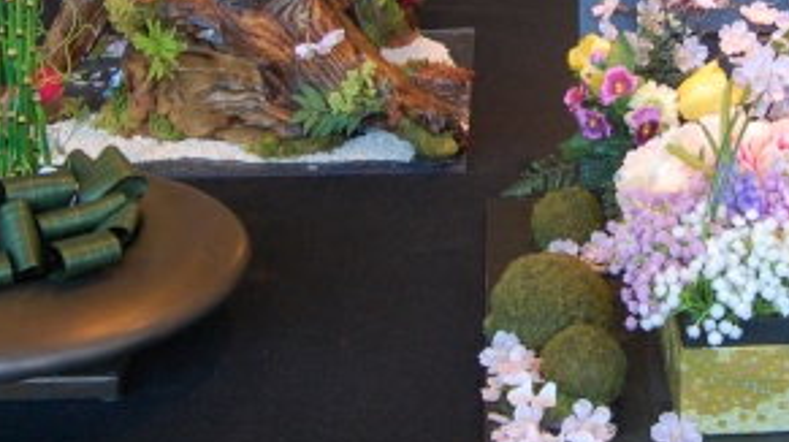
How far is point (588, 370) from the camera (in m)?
1.286
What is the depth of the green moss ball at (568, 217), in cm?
150.1
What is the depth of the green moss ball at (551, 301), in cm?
136.1
